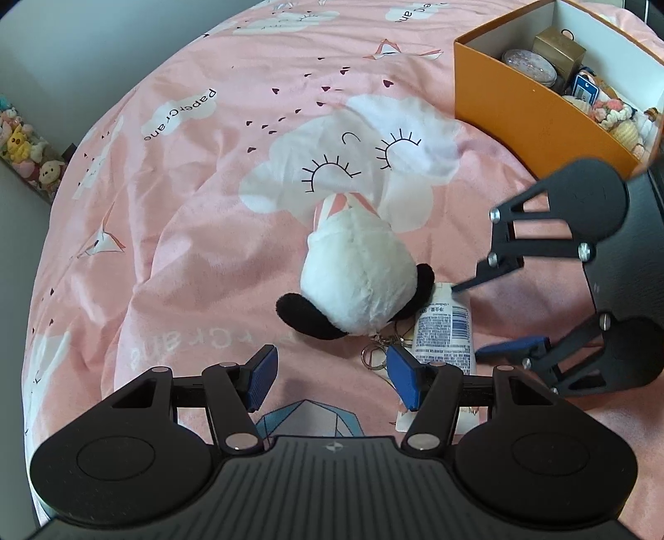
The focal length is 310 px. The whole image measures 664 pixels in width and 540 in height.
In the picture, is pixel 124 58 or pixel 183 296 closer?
pixel 183 296

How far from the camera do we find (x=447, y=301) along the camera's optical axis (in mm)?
224

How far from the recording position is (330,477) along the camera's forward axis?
0.165ft

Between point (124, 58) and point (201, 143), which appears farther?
point (124, 58)

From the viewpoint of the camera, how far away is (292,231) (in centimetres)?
27.1

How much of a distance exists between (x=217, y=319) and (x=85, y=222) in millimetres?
423

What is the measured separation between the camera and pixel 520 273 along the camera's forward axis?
226 mm

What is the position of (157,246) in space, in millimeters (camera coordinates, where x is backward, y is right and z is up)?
(-285, -182, 31)

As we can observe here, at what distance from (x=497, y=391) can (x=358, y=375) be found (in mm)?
141

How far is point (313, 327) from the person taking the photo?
0.690 feet

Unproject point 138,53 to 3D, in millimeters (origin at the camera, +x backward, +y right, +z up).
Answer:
(-1193, -1148, 1316)

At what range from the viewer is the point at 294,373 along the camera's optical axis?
0.188 meters

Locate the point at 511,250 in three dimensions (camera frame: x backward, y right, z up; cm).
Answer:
(-16.3, 10.7, 1.6)

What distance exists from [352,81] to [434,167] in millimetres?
161

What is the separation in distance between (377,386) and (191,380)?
0.145 metres

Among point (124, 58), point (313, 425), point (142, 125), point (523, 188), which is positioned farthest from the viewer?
point (124, 58)

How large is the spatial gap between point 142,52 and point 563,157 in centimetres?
206.5

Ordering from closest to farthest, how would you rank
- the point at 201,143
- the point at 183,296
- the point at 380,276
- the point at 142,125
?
the point at 380,276, the point at 183,296, the point at 201,143, the point at 142,125

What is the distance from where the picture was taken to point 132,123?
1.621 feet

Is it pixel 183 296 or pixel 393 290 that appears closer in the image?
pixel 393 290

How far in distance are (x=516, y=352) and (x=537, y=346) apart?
0.058 feet

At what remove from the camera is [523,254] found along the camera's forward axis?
0.512ft

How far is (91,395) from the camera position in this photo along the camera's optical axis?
0.660 ft
